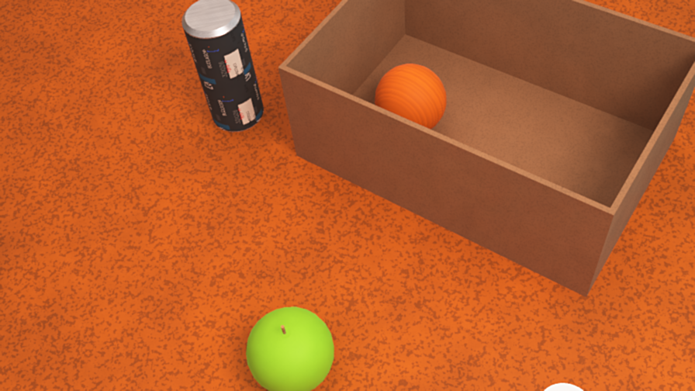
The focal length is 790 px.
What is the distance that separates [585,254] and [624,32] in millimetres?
209

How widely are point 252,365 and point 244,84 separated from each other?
0.280m

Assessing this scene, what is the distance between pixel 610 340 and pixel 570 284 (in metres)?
0.055

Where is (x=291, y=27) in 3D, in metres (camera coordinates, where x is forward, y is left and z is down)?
(0.882, 0.063, -0.187)

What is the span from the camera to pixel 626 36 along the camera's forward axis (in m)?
0.691

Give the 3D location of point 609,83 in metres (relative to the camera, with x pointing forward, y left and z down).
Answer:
(0.740, -0.245, -0.105)

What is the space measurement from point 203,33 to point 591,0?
43.9cm

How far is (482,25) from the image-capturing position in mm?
780

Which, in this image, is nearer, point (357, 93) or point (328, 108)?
point (328, 108)

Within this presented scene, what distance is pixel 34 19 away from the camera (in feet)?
3.037

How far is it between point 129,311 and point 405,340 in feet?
0.787

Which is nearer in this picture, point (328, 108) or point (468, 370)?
point (468, 370)

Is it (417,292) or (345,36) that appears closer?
(417,292)

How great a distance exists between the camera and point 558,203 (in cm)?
58.8

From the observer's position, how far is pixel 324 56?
726 millimetres

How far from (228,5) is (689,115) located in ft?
1.475

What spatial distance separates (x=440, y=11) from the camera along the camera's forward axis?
0.800 m

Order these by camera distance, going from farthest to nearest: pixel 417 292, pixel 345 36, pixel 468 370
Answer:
pixel 345 36 > pixel 417 292 > pixel 468 370

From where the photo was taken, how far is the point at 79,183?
774 millimetres

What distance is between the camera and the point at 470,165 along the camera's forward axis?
61.7 centimetres

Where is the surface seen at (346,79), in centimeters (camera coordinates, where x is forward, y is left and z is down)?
(78.3, 0.1, -11.5)

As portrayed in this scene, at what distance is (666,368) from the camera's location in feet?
2.021

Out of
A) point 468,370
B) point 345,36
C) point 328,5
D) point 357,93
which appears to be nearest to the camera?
point 468,370
